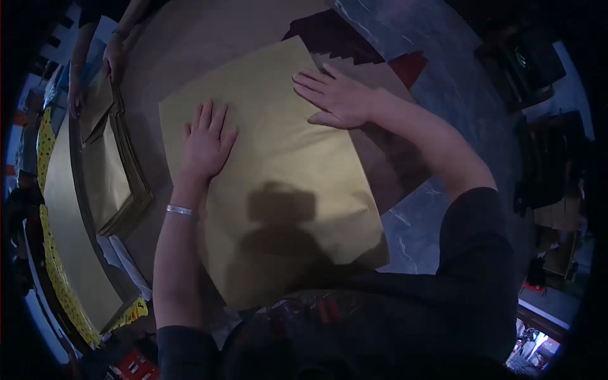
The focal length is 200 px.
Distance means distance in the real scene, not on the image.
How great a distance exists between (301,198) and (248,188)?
9.5cm

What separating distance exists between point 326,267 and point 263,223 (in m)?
0.147

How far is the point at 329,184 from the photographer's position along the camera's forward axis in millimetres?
332

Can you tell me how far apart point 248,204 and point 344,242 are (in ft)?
0.617

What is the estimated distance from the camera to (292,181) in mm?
334

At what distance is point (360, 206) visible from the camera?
0.334 meters

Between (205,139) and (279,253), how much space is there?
0.807ft

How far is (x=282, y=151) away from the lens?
1.085 ft

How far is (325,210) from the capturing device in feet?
1.111

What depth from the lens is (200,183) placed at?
0.289 meters

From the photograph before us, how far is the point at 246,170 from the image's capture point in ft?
1.101

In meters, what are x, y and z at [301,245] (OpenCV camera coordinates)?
(-0.004, 0.100, 0.349)

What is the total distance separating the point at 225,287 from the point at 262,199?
20.3 centimetres

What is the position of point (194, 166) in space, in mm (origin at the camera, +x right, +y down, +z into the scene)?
(-180, -39, 284)

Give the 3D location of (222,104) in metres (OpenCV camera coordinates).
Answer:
(-0.155, -0.163, 0.321)

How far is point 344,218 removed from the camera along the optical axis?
1.107 feet

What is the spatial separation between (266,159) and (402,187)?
0.840 ft

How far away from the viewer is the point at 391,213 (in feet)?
2.856
